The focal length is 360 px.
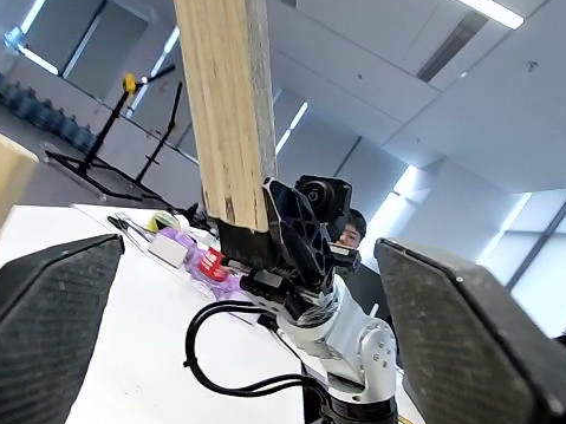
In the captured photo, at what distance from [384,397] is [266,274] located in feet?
0.62

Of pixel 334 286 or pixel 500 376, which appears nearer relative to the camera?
pixel 500 376

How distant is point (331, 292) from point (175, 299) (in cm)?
53.2

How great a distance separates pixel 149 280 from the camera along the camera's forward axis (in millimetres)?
743

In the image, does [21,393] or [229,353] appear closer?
[21,393]

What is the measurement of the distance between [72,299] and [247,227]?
16.6 centimetres

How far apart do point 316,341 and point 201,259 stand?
67.6cm

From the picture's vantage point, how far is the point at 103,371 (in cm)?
41.2

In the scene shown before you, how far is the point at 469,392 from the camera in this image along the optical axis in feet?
0.19

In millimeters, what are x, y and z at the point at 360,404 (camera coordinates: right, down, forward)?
(74, 185, 342)

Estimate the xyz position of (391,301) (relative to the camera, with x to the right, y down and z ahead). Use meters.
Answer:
(0.027, 0.023, 0.091)

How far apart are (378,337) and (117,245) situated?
0.30 m

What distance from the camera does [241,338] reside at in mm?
788

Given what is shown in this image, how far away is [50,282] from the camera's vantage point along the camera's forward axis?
0.209 feet

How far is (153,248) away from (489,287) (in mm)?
943

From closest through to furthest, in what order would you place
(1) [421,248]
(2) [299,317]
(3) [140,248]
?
(1) [421,248], (2) [299,317], (3) [140,248]

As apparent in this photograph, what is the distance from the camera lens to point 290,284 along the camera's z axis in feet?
0.88

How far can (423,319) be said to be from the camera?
0.07 meters

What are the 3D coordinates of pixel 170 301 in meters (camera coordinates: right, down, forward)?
(-0.232, 0.185, 0.714)

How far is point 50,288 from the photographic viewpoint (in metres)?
0.06

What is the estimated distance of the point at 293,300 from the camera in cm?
27.8

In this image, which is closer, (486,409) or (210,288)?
(486,409)

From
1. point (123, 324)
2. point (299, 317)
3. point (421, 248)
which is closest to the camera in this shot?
point (421, 248)
